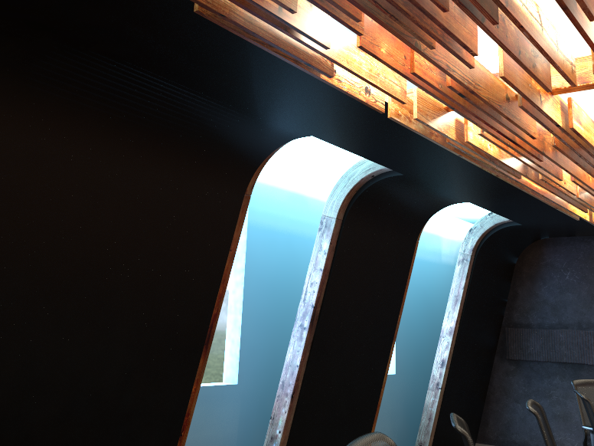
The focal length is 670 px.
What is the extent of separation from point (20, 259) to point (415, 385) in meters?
7.25

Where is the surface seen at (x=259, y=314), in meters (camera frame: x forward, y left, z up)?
(7.35, 0.40, -0.96)

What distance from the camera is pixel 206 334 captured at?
5391 mm

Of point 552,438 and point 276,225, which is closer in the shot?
point 552,438

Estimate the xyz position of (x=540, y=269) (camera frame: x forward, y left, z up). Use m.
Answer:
(10.17, -3.63, -0.68)

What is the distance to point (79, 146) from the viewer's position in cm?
414

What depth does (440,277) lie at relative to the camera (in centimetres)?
1104

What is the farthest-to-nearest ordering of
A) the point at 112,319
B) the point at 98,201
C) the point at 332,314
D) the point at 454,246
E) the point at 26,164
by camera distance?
the point at 454,246, the point at 332,314, the point at 112,319, the point at 98,201, the point at 26,164

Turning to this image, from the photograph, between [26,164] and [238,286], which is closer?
[26,164]

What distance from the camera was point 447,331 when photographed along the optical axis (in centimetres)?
918

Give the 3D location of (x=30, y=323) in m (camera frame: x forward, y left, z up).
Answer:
(4.17, 1.61, -0.59)

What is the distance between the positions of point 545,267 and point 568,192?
4125mm

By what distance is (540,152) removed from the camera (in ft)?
15.6

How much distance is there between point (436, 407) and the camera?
30.0 feet

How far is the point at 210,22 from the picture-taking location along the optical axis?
10.4 feet

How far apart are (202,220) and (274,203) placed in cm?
260

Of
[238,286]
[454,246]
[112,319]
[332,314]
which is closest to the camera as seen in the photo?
[112,319]

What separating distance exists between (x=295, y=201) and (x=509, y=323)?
4.38 m

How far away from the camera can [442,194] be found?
23.2 feet

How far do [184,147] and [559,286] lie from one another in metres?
7.15

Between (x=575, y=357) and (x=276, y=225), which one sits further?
(x=575, y=357)

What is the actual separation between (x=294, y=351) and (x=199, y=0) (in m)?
4.43

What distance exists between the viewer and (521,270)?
10.3m
